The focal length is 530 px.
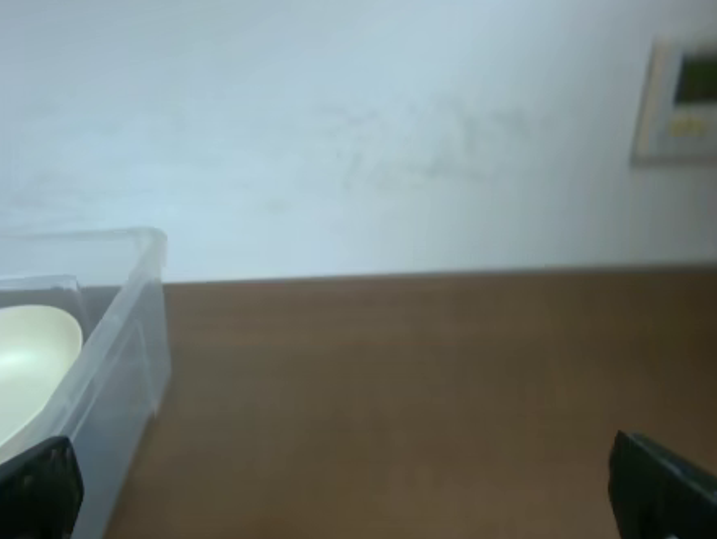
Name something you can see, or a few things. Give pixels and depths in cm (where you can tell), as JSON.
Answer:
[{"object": "small white wall panel", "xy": [703, 93], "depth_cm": 58.2}, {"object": "container", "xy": [134, 333]}]

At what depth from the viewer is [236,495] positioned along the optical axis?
0.370 meters

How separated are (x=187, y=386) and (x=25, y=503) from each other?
1.388 ft

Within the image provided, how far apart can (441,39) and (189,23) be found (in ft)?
0.872

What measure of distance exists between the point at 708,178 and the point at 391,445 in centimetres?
50.4

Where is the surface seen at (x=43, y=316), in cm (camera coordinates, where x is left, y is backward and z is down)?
(26.4, -42.5, 3.9)

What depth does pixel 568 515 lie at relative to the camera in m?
0.355

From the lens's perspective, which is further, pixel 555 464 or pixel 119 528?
pixel 555 464

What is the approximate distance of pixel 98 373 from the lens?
0.310 m

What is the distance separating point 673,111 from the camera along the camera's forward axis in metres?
0.591

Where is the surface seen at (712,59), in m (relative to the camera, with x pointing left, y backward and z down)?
(-0.369, -0.566, -0.219)

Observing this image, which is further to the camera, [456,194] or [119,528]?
[456,194]

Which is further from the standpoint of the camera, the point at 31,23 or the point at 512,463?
the point at 31,23

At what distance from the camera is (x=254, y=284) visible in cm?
66.2

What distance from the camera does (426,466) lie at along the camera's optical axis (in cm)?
39.3

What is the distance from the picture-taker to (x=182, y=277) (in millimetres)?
677

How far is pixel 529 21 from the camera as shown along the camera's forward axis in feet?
1.813

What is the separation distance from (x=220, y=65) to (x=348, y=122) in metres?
0.153
